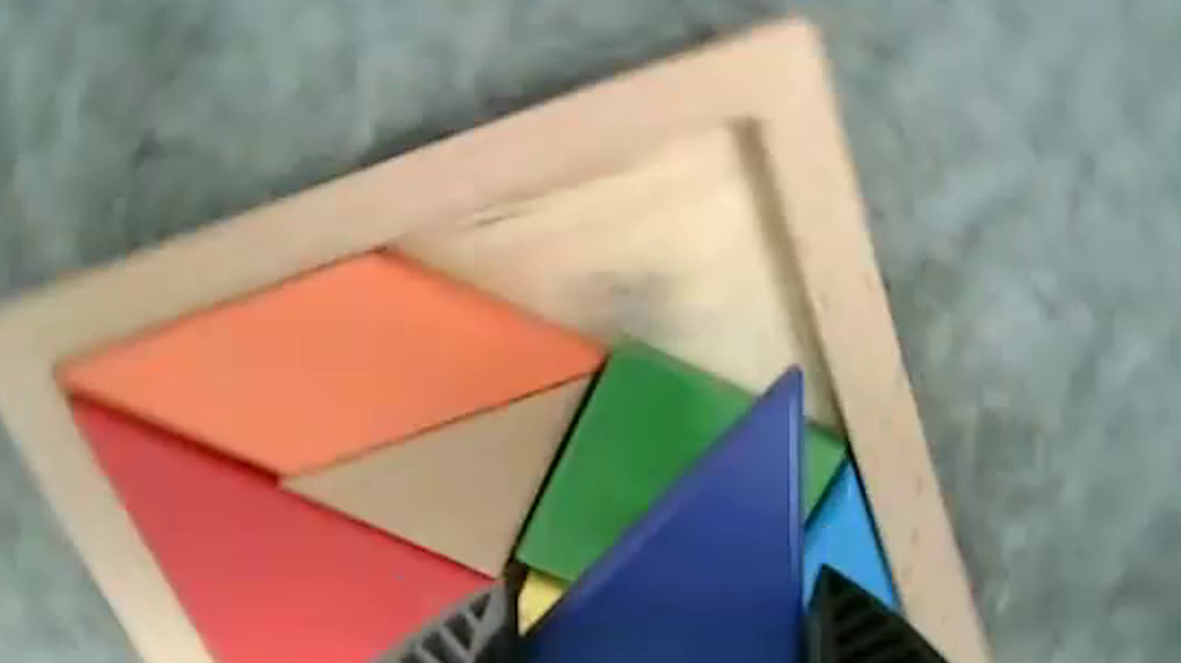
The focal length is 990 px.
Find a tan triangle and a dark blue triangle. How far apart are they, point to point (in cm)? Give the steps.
Tan triangle: pixel (453, 488), depth ≈ 13.5 cm
Dark blue triangle: pixel (670, 651), depth ≈ 11.0 cm
Offset across the image ≈ 3.3 cm
Depth offset = 13.5 − 11.0 = 2.5 cm
Straight-line distance = √(offset across the image² + depth offset²) = √(3.3² + 2.5²) = 4.1 cm
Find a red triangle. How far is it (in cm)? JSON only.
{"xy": [296, 592], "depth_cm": 13.9}
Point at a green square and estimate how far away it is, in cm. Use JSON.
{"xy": [655, 416], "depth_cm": 12.8}
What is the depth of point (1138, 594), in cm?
15.4
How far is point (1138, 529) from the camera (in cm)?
14.8
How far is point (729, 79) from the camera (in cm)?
11.0
